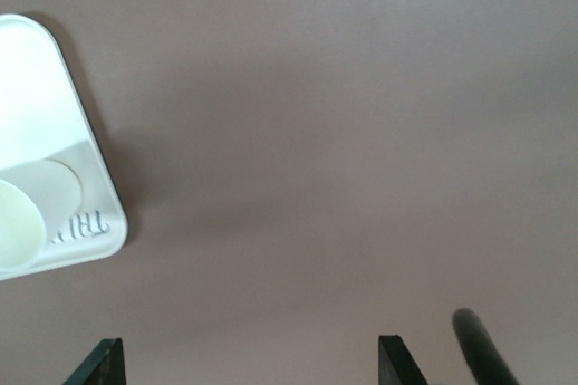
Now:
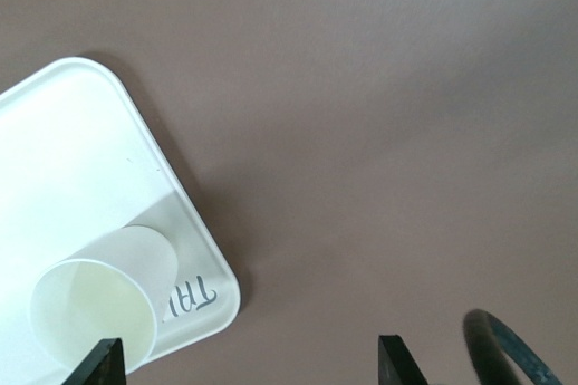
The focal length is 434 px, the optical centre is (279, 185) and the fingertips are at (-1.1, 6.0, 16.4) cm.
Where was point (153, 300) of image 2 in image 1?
[48, 224]
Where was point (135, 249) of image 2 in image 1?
[45, 181]
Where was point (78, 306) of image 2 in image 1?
out of view
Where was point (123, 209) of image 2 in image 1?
[43, 145]
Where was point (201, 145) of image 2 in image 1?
[116, 108]
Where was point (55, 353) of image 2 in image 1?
out of view
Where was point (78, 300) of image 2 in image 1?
out of view
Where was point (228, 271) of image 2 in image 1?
[119, 212]
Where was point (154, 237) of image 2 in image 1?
[64, 173]
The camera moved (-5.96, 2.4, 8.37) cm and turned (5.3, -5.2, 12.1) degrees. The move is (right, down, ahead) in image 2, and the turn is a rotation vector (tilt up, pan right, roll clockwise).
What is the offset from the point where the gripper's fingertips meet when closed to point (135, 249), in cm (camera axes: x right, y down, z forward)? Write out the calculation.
Same point in image 1: (45, 181)
Lens distortion: small, but the shift is too small to rely on once the turn is undone
Depth ~ 27.0 cm
Right of the camera = (x - centre x) * depth / focal length = (135 - 279) * 27.0 / 434 = -9.0 cm
Down from the camera = (y - centre y) * depth / focal length = (249 - 185) * 27.0 / 434 = 4.0 cm
From the fingertips = (right, down, depth) - fingertips = (-9.0, 4.0, 27.0) - (-1.1, 6.0, 16.4) = (-7.9, -2.0, 10.6) cm
Would the fingertips close on that exact spot? no
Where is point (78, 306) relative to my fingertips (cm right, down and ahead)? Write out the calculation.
Same point in image 1: out of view, so can't triangulate
Depth ~ 27.8 cm
Right of the camera = (x - centre x) * depth / focal length = (78 - 279) * 27.8 / 434 = -12.9 cm
Down from the camera = (y - centre y) * depth / focal length = (306 - 185) * 27.8 / 434 = 7.8 cm
From the fingertips = (right, down, depth) - fingertips = (-12.9, 7.8, 27.8) - (-1.1, 6.0, 16.4) = (-11.8, 1.8, 11.4) cm
Would the fingertips close on that exact spot? no
